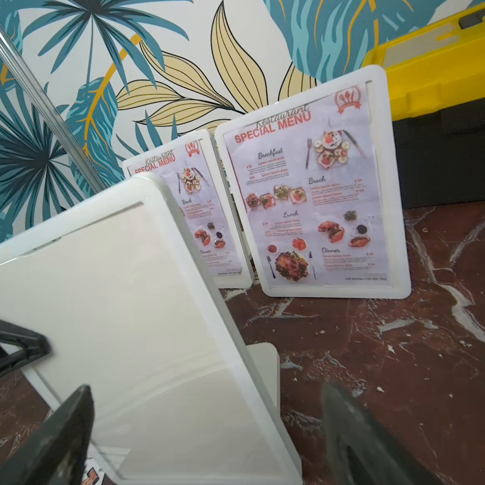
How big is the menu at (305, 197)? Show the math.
True size ≈ 19.3 cm
Opposite edges: (294, 107), (317, 284)
Size in pixels = √((317 - 294)² + (284 - 107)²) = 178 px
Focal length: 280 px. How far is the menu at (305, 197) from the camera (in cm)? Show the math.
Depth = focal length · true size / size in pixels = 280 · 19.3 / 178 = 30.4 cm
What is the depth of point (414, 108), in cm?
31.0
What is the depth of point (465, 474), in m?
0.19
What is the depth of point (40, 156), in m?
0.81
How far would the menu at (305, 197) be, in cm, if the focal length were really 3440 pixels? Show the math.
Depth = focal length · true size / size in pixels = 3440 · 19.3 / 178 = 373.0 cm
